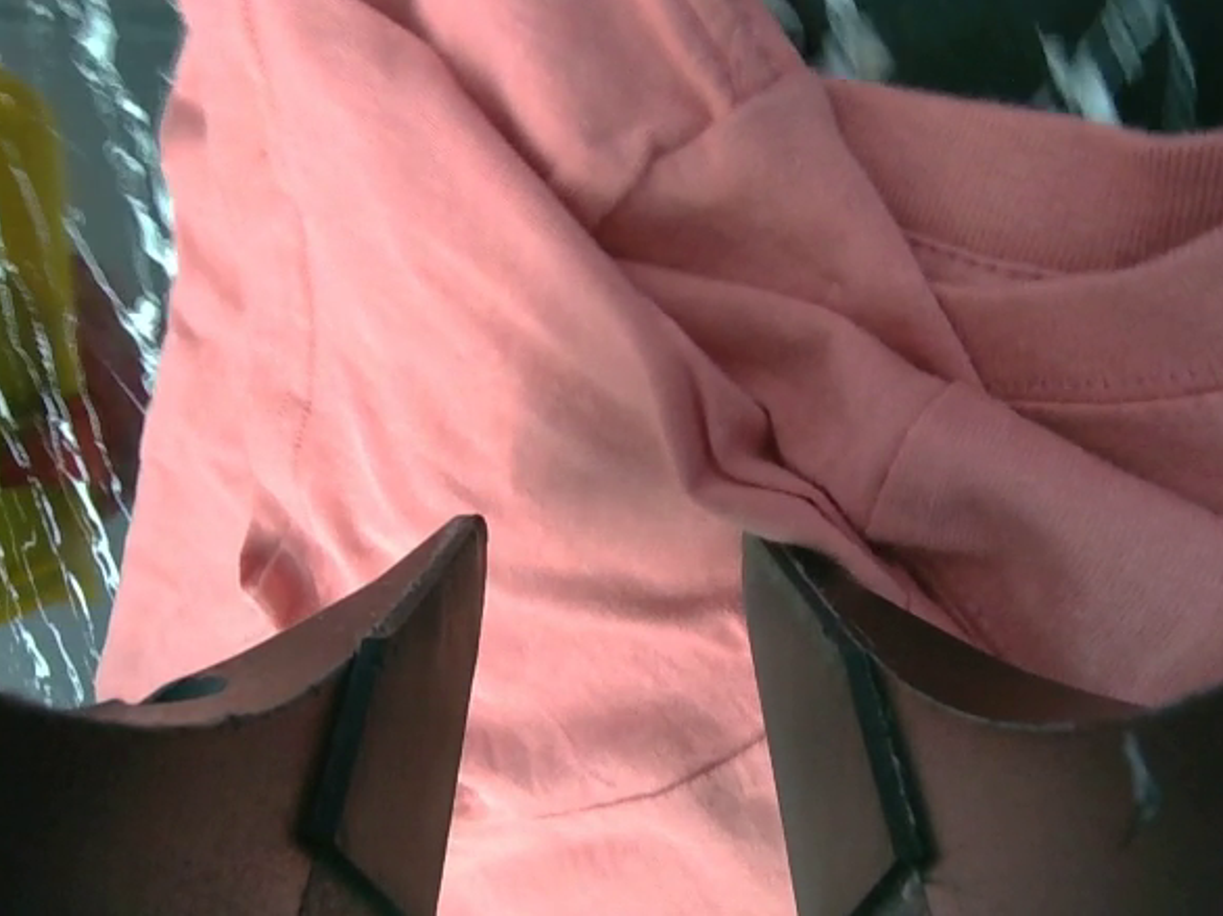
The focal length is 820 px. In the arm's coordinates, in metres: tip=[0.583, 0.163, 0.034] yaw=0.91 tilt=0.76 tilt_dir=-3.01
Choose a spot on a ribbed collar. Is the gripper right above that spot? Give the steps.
Ribbed collar: pixel (1115, 373)
Spot straight below the gripper: (611, 529)
Gap right in the image ≈ 0.073 m
Gap up in the image ≈ 0.040 m
Image right, in the arm's axes = (cos(yaw), sin(yaw)) = (cos(0.91), sin(0.91)) = (0.614, 0.790)
Image up, in the arm's axes = (-sin(yaw), cos(yaw)) = (-0.790, 0.614)
Move = gap right × image right + gap up × image up = 0.073 × (0.614, 0.790) + 0.040 × (-0.790, 0.614) = (0.013, 0.082) m
Target = tip + move = (0.583, 0.163) + (0.013, 0.082) = (0.596, 0.245) m
Length of the move = √(0.013² + 0.082²) = 0.083 m
Lined up (within 0.02 m)? 0.083 ≥ 0.02, so no
